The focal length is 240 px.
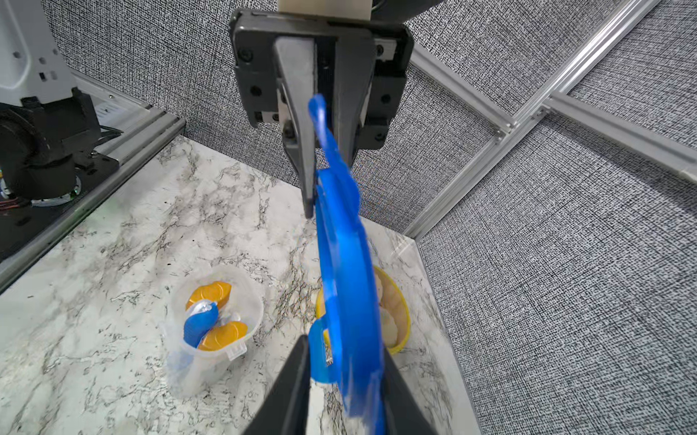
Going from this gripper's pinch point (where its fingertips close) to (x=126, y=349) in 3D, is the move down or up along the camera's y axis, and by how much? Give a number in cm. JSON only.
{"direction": "down", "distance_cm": 9.9}

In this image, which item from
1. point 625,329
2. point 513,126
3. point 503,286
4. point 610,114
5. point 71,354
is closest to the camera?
point 71,354

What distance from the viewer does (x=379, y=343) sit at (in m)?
0.063

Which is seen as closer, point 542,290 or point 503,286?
point 542,290

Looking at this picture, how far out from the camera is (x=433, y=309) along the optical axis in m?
0.614

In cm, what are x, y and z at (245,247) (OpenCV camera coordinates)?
(-17.6, 6.4, 45.8)

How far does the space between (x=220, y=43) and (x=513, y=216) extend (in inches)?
30.32

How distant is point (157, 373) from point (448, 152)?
73.4 cm

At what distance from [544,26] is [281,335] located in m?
0.766

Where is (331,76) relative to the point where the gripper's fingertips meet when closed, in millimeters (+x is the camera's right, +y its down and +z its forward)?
(-5, -118, 35)

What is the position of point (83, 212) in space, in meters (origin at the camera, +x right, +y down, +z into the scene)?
(-0.373, 0.002, 0.355)

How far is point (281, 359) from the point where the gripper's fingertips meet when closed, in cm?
31.6

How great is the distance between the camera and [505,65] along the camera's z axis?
55.3 cm

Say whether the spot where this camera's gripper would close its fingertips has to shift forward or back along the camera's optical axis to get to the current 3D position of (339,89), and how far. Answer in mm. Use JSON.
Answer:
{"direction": "forward", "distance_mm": 21}

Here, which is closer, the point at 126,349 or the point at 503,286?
the point at 126,349

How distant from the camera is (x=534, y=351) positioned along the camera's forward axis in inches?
17.92

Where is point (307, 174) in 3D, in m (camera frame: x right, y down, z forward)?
(-0.015, -0.016, 0.111)

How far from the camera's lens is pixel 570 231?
0.482 meters

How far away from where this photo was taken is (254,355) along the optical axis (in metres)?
0.343

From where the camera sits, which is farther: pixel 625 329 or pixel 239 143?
pixel 239 143

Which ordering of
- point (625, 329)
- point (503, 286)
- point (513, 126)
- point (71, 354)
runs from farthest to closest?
point (513, 126) > point (503, 286) > point (625, 329) > point (71, 354)

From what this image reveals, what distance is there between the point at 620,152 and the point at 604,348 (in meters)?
0.329

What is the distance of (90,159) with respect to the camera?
0.401 m

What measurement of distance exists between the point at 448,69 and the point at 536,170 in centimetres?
31.2

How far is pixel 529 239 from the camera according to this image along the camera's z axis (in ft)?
1.785

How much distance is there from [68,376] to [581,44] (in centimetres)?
98.6

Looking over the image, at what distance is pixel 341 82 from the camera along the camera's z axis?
0.383 ft
